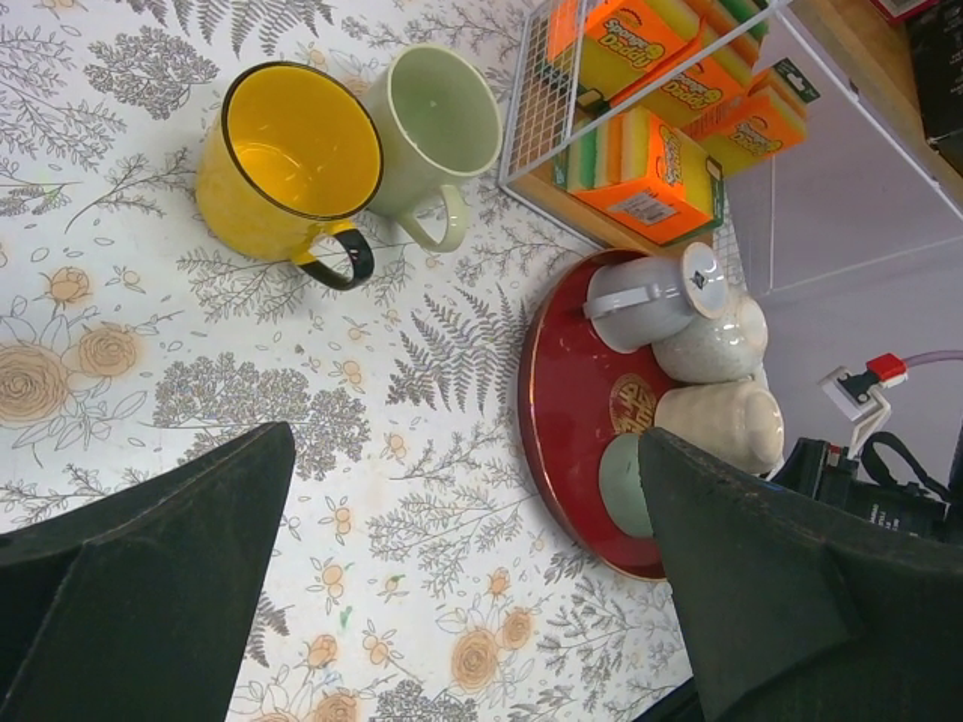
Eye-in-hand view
Is it true or false that the white mug at (730,420) lies on the side of the yellow mug at (292,161) opposite the right?
false
If the arm carries something sideways from the white mug at (730,420) to the pale green ceramic mug at (432,106), which direction does it move across the picture, right or left?
left
After turning the picture upside down, would the yellow mug at (292,161) end up nearer the top edge than the white mug at (730,420)?
no
